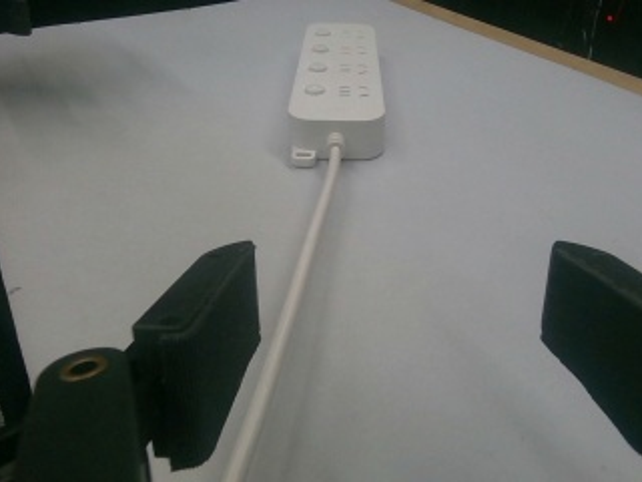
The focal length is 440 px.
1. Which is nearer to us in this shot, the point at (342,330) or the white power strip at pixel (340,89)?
point at (342,330)
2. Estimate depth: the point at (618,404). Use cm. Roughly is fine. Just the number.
7
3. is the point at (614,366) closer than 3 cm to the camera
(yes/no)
no
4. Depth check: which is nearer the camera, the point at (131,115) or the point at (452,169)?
point at (452,169)
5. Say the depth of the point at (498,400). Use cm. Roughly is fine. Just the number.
17
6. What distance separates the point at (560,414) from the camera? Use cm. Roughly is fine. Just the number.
17
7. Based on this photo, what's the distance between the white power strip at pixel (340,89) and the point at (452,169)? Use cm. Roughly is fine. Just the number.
10
